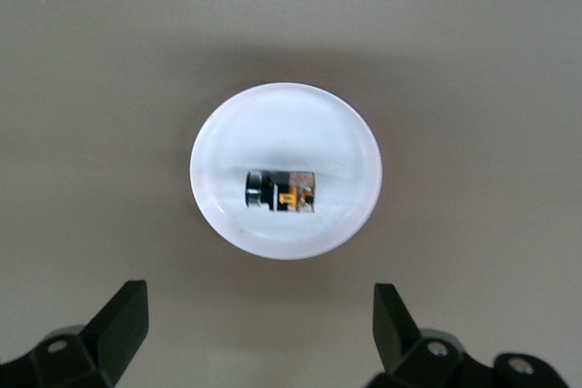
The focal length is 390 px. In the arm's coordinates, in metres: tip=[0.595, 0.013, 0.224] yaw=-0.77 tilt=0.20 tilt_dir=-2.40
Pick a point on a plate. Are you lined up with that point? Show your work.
Plate: at (287, 127)
Spot straight below the gripper: (278, 141)
Error right in the image ~ 0.009 m
Error up in the image ~ 0.015 m
Image right, in the arm's axes = (cos(yaw), sin(yaw)) = (cos(-0.77), sin(-0.77)) = (0.718, -0.696)
Image up, in the arm's axes = (-sin(yaw), cos(yaw)) = (0.696, 0.718)
Move = error right * image right + error up * image up = 0.009 * (0.718, -0.696) + 0.015 * (0.696, 0.718) = (0.017, 0.005) m
Goal = tip + move = (0.595, 0.013) + (0.017, 0.005) = (0.612, 0.018) m
Distance to move = sqrt(0.017**2 + 0.005**2) = 0.018 m
Lined up (within 0.02 m)? 0.018 < 0.02, so yes
